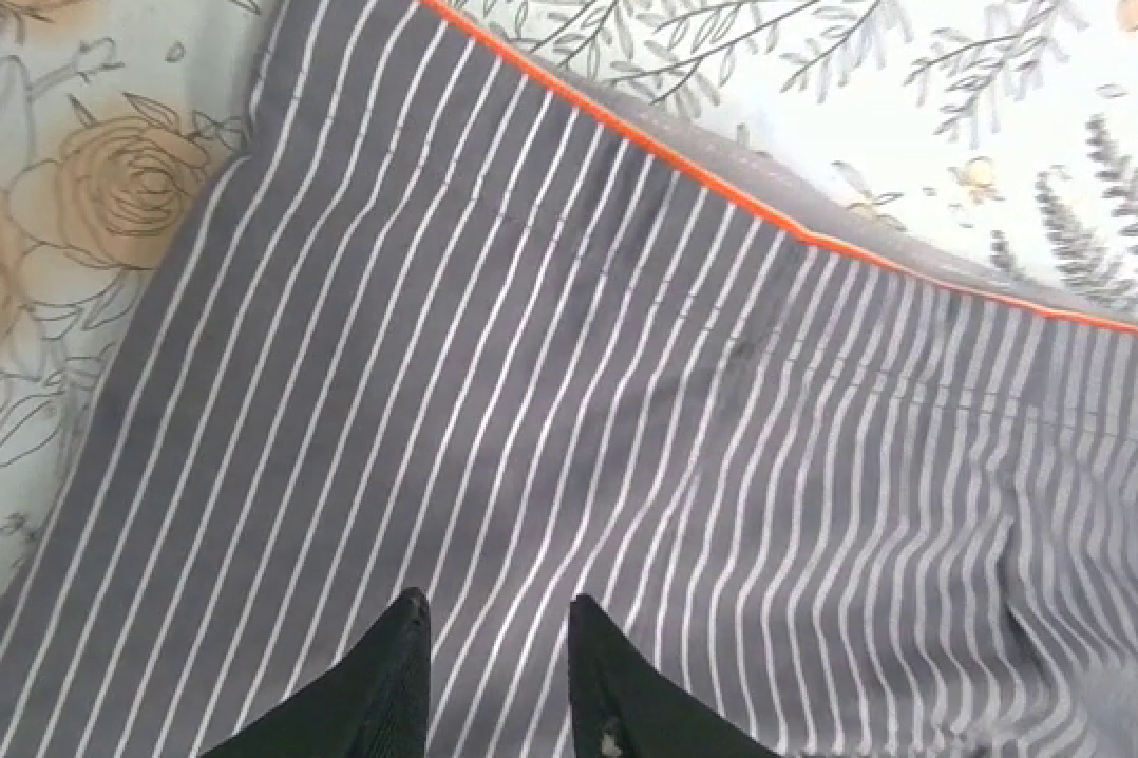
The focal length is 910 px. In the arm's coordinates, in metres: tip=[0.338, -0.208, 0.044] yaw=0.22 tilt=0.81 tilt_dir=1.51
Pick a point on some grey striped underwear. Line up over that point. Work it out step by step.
Grey striped underwear: pixel (507, 381)
Going straight down, the gripper lands at: (456, 572)
Gap right in the image ≈ 0.010 m
Gap up in the image ≈ 0.038 m
Image right, in the arm's axes = (cos(yaw), sin(yaw)) = (cos(0.22), sin(0.22)) = (0.976, 0.218)
Image up, in the arm's axes = (-sin(yaw), cos(yaw)) = (-0.218, 0.976)
Move = gap right × image right + gap up × image up = 0.010 × (0.976, 0.218) + 0.038 × (-0.218, 0.976) = (0.001, 0.039) m
Target = tip + move = (0.338, -0.208) + (0.001, 0.039) = (0.339, -0.169) m
Distance to move = √(0.001² + 0.039²) = 0.039 m
Lined up already (within 0.02 m)? 0.039 ≥ 0.02, so no
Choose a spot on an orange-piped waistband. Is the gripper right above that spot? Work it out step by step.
Orange-piped waistband: pixel (1128, 328)
Going straight down, the gripper lands at: (456, 572)
Gap right in the image ≈ 0.162 m
Gap up in the image ≈ 0.052 m
Image right, in the arm's axes = (cos(yaw), sin(yaw)) = (cos(0.22), sin(0.22)) = (0.976, 0.218)
Image up, in the arm's axes = (-sin(yaw), cos(yaw)) = (-0.218, 0.976)
Move = gap right × image right + gap up × image up = 0.162 × (0.976, 0.218) + 0.052 × (-0.218, 0.976) = (0.147, 0.086) m
Target = tip + move = (0.338, -0.208) + (0.147, 0.086) = (0.485, -0.122) m
Distance to move = √(0.147² + 0.086²) = 0.170 m
Lined up (within 0.02 m)? 0.170 ≥ 0.02, so no
